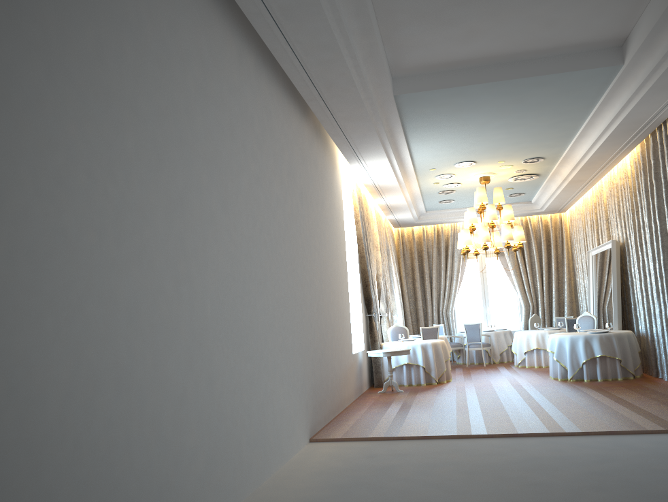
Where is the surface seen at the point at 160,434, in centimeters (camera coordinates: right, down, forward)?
(-104, 111, 363)

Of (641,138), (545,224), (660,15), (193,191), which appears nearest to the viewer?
(193,191)

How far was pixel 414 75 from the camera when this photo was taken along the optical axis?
8111 millimetres

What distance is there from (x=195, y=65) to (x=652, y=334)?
976 centimetres

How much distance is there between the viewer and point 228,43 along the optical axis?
544 cm

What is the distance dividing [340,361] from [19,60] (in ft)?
24.0

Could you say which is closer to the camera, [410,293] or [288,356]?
[288,356]

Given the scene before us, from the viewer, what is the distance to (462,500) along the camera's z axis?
14.8 ft

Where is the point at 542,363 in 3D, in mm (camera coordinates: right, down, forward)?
(4831, 2601, 14003)

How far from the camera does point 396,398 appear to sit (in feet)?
33.6

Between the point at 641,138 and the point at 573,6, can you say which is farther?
the point at 641,138

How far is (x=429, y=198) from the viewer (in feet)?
50.6

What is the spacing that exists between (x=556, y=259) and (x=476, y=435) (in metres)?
11.8

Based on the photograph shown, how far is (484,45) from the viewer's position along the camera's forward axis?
734 centimetres

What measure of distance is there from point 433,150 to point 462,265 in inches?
302

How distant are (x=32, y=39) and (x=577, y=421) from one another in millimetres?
6803

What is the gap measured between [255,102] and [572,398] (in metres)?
6.34

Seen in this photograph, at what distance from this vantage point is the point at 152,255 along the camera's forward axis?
3709 mm

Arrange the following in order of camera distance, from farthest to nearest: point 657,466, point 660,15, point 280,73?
1. point 280,73
2. point 660,15
3. point 657,466

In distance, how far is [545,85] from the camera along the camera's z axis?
8137mm

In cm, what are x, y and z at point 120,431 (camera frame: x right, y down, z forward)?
(-114, 96, 320)

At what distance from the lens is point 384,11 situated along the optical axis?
6.39 metres

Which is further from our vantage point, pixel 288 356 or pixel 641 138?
pixel 641 138
